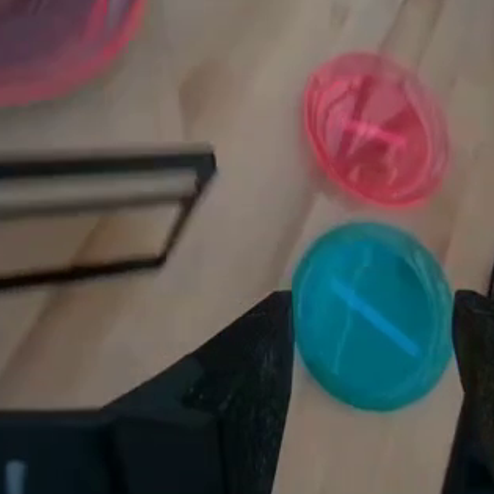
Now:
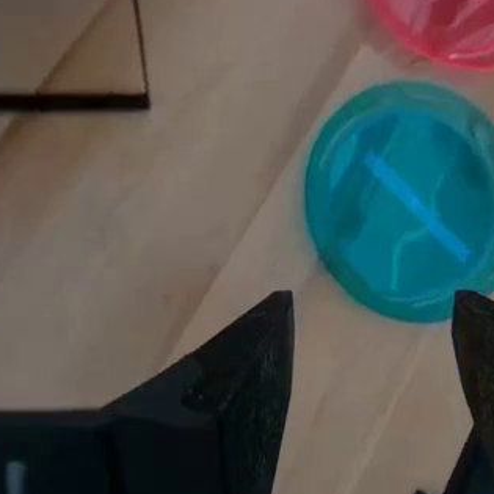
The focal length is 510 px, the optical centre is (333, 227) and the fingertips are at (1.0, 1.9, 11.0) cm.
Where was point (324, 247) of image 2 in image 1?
[310, 359]
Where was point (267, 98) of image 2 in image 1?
[252, 246]
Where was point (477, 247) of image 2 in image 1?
[423, 344]
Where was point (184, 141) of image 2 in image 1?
[192, 288]
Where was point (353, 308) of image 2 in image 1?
[337, 406]
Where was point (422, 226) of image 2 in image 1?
[382, 334]
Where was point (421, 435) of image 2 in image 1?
out of view
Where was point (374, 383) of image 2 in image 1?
[361, 468]
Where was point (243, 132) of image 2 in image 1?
[237, 275]
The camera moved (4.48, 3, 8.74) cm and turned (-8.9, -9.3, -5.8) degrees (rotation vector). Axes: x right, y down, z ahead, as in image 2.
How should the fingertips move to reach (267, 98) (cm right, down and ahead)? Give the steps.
In image 1: (252, 246)
Lens distortion: small
Corrected for the turn = (252, 246) rotated by (8.9, 9.3, 5.8) degrees = (338, 163)
Parallax in x = 338 − 267 = 71 px
Pixels from centre = 338 − 333 = 5 px
Depth = (focal length × move right − pixels from centre × move ahead) ÷ parallax = (510 × 4.48 − 5 × 8.74) ÷ 71 = (2284.8 − 43.7) ÷ 71 = 2241.1 ÷ 71 = 31.6 cm
Right of the camera = (x − centre x) × depth ÷ focal length = (267 − 333) × 31.6 ÷ 510 = -4.1 cm
Down from the camera = (y − centre y) × depth ÷ focal length = (98 − 227) × 31.6 ÷ 510 = -8.0 cm
Offset = (right, down, depth) − fingertips = (-4.1, -8.0, 31.6) − (1.0, 1.9, 11.0) = (-5.1, -9.9, 20.6) cm
Would closing now pinch that exact spot? no
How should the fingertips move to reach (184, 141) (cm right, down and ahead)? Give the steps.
In image 1: (192, 288)
Lens distortion: small
Corrected for the turn = (192, 288) rotated by (8.9, 9.3, 5.8) degrees = (277, 198)
Parallax in x = 277 − 184 = 93 px
Pixels from centre = 277 − 333 = -56 px
Depth = (focal length × move right − pixels from centre × move ahead) ÷ parallax = (510 × 4.48 − (-56) × 8.74) ÷ 93 = (2284.8 − (-489.44)) ÷ 93 = 2774.24 ÷ 93 = 29.8 cm
Right of the camera = (x − centre x) × depth ÷ focal length = (184 − 333) × 29.8 ÷ 510 = -8.7 cm
Down from the camera = (y − centre y) × depth ÷ focal length = (141 − 227) × 29.8 ÷ 510 = -5.0 cm
Offset = (right, down, depth) − fingertips = (-8.7, -5.0, 29.8) − (1.0, 1.9, 11.0) = (-9.7, -6.9, 18.8) cm
Would closing now pinch that exact spot? no
